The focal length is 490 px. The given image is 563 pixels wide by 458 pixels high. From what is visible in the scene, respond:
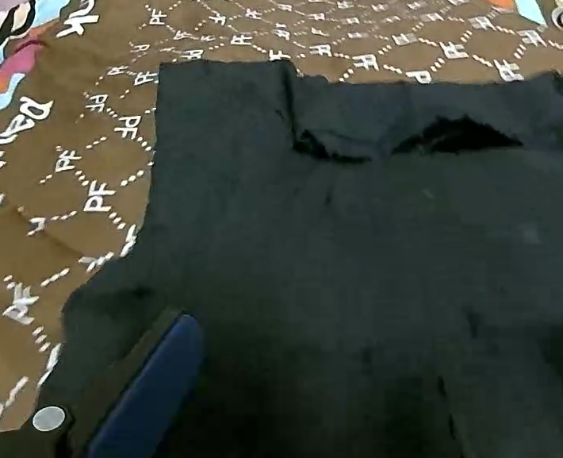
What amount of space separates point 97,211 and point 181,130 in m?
0.090

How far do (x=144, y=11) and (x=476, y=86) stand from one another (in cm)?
53.5

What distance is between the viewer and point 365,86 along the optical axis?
1.279 ft

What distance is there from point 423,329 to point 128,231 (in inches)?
8.29

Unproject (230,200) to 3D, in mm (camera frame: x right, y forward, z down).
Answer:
(-34, 315, -18)

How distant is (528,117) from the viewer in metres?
0.348

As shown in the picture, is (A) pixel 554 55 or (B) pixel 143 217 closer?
(B) pixel 143 217

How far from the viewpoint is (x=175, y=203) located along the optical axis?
31.7 cm

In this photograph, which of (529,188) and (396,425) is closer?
(396,425)

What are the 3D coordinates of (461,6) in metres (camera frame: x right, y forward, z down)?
(0.234, 0.569, -0.300)

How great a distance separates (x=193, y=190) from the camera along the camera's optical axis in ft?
1.060

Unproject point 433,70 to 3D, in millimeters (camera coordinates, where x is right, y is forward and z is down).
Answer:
(162, 487, -173)

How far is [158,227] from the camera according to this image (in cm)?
30.6

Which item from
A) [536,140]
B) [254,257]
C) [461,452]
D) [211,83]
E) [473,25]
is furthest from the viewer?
[473,25]

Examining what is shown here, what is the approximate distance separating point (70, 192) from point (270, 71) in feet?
0.669

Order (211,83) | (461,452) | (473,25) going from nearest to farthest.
(461,452)
(211,83)
(473,25)

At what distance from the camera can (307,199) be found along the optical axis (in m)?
0.311

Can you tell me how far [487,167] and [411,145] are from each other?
0.060 meters

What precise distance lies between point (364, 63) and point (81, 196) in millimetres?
336

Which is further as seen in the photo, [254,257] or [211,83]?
[211,83]

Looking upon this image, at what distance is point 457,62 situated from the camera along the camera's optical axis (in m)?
0.487

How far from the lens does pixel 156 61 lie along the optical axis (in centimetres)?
56.7

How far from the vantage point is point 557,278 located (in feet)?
0.769
